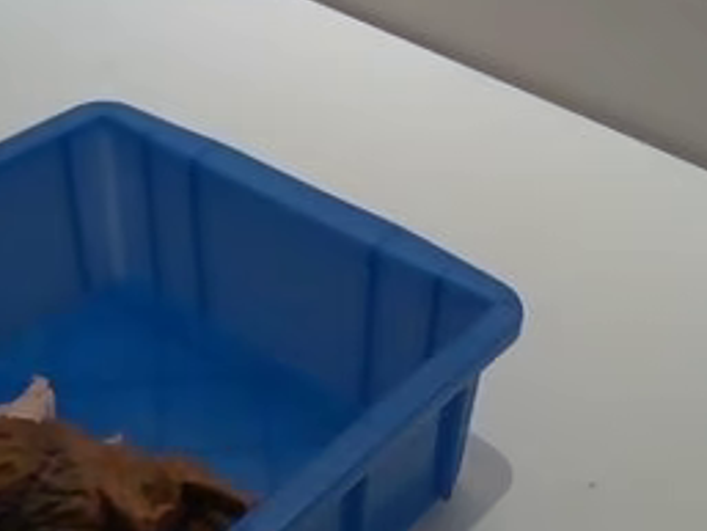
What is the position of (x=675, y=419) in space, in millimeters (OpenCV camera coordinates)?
(116, 55, 381)

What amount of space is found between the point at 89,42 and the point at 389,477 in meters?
0.365

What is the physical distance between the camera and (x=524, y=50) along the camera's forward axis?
22.33 inches

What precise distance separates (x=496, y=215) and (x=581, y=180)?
53 millimetres

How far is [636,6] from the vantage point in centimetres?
51.9

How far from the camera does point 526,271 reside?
449 millimetres

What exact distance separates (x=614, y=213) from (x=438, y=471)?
0.655 ft

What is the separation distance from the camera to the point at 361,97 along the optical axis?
1.815 ft

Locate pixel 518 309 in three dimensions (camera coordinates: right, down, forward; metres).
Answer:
(0.048, 0.013, 0.311)

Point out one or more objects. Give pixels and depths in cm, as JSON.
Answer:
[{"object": "box", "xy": [356, 237], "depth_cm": 33.6}]

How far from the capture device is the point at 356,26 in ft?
2.022

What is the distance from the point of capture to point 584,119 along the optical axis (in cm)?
54.9

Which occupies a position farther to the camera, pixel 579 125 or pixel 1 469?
pixel 579 125

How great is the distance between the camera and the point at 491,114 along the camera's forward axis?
1.797 ft

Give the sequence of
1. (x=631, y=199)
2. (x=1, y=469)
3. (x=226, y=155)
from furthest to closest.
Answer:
(x=631, y=199), (x=226, y=155), (x=1, y=469)

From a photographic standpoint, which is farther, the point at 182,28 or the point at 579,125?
the point at 182,28

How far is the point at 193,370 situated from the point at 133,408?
0.089ft

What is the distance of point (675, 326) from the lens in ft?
1.394
